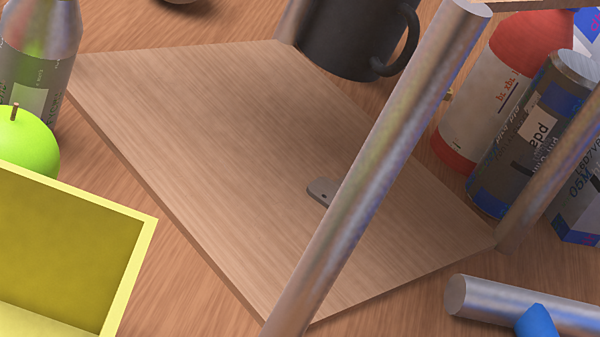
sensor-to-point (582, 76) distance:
604 millimeters.
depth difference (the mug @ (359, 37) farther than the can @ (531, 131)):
109 millimeters.
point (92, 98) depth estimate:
578 millimeters.
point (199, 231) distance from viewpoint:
516 millimeters.
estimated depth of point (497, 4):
377 millimeters.
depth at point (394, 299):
548 millimeters.
